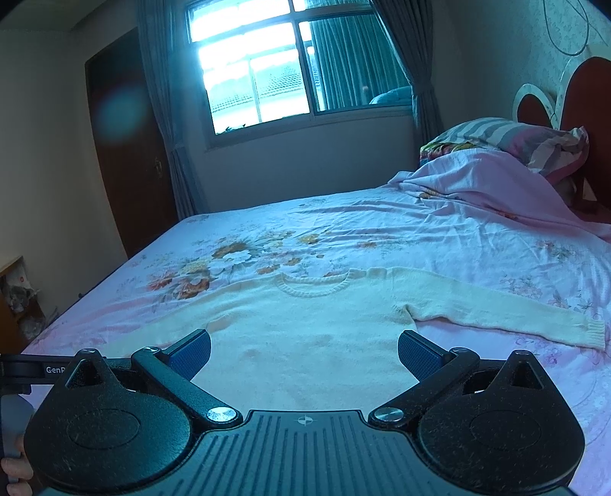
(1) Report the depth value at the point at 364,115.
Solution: ~187.1 centimeters
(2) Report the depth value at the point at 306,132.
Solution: ~194.8 centimeters
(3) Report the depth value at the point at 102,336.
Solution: ~56.6 centimeters
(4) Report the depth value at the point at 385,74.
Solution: ~193.3 centimeters
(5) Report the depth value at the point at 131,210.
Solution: ~236.4 centimeters
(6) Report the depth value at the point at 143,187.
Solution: ~224.3 centimeters
